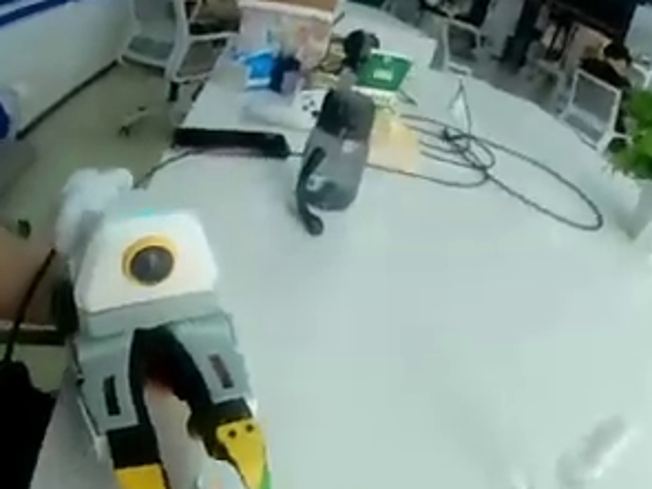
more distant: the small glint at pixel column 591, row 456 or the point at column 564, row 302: the point at column 564, row 302
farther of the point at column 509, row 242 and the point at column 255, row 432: the point at column 509, row 242
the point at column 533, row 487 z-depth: 29.7 centimeters
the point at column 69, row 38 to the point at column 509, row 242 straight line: 306.6 centimeters
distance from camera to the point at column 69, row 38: 256.2 centimeters
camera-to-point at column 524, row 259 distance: 59.7 centimeters
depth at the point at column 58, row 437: 24.6 centimeters
